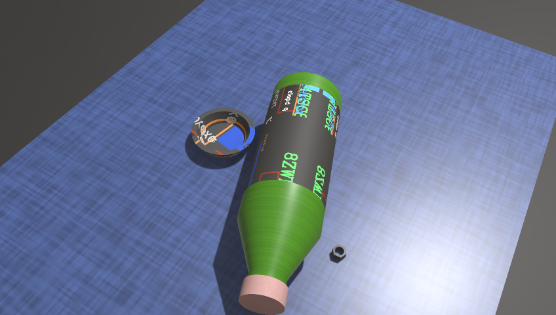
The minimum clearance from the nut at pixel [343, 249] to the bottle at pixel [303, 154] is 18 millimeters.
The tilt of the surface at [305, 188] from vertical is 63°.
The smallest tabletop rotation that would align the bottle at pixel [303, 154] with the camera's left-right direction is 79°.
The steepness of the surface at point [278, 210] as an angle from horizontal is 25°.
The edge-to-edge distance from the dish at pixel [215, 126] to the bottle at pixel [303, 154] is 12 millimeters.
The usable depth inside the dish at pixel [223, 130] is 10 millimeters.
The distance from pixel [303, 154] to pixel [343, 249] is 78 millimeters.
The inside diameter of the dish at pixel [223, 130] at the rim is 46 millimeters.
